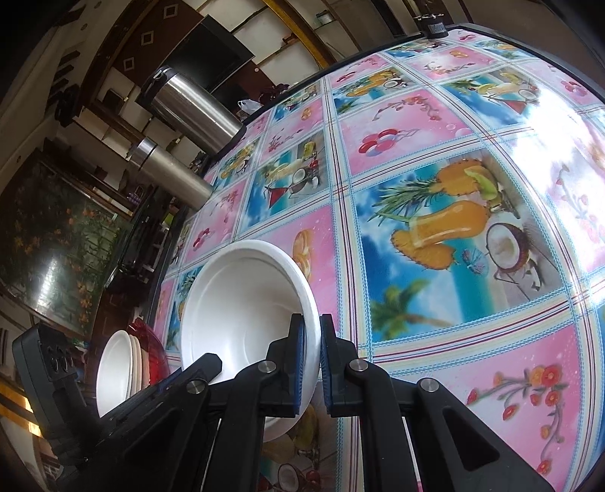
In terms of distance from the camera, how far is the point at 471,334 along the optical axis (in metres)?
0.098

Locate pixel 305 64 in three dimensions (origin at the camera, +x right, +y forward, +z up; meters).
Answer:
(-0.030, 1.659, 1.891)

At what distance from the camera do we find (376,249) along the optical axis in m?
0.157

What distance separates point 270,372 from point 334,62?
2.439 meters

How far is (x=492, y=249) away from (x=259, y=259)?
149mm

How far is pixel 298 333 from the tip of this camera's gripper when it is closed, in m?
0.032

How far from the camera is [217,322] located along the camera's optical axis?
0.175 meters

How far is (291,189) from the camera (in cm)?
25.3

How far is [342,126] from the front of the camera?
25.7cm

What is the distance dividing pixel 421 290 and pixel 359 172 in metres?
0.125

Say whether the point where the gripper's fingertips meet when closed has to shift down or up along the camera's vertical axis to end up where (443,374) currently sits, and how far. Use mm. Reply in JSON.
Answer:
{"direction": "down", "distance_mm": 24}

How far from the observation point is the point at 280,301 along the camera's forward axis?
16.2 cm

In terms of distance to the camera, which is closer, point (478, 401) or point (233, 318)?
point (478, 401)

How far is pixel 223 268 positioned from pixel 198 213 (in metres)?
0.311

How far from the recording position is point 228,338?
0.576 ft

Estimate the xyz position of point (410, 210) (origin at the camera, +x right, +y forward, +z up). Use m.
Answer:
(0.073, 0.153, 0.036)

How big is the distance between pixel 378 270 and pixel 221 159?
1.733 ft

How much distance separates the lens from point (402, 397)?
0.064 meters

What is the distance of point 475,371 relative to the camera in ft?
0.288

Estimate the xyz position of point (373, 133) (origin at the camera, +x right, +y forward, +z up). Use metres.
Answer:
(0.069, 0.215, 0.135)

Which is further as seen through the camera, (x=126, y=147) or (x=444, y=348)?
(x=126, y=147)

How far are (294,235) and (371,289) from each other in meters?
0.096

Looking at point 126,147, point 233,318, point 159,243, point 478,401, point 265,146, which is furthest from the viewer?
point 126,147

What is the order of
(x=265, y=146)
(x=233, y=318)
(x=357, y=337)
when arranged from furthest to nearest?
(x=265, y=146) → (x=233, y=318) → (x=357, y=337)

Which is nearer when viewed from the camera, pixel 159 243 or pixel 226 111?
pixel 226 111

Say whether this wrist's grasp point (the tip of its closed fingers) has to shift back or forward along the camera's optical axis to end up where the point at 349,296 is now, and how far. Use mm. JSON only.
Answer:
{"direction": "forward", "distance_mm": 24}

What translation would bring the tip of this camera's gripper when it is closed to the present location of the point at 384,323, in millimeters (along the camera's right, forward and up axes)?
(45, 2, -1)
